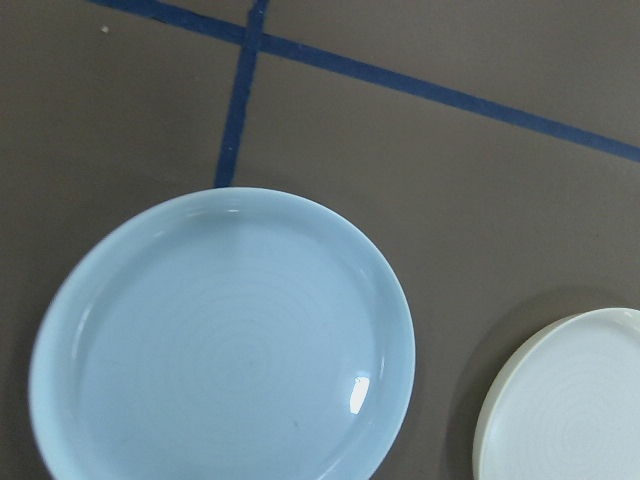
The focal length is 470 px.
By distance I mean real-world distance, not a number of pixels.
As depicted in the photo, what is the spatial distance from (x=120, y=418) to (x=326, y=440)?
0.339 ft

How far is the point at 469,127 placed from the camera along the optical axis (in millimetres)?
275

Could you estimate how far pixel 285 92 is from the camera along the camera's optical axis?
24.5 centimetres

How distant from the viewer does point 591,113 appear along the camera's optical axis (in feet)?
0.976

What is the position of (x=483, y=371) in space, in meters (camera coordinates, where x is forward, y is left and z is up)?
(0.292, -0.102, -0.076)

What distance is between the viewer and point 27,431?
22.2 centimetres

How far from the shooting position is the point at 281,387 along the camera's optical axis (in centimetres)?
24.1

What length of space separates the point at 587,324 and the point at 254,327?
0.208 meters

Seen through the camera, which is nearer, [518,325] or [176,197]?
[176,197]

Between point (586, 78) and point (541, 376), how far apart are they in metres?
0.187

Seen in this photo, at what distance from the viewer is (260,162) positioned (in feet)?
0.799

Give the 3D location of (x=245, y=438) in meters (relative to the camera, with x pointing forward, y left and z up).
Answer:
(0.237, 0.037, -0.095)

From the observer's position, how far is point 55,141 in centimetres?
21.7

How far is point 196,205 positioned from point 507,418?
21.9cm

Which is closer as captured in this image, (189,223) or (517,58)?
(189,223)

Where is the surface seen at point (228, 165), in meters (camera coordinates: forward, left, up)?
(0.239, 0.046, 0.042)

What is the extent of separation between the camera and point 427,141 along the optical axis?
269 millimetres

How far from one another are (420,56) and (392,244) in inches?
4.19

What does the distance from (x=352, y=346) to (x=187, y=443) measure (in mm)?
95

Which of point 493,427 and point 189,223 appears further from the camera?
point 493,427

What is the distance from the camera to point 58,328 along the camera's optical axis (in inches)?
8.23
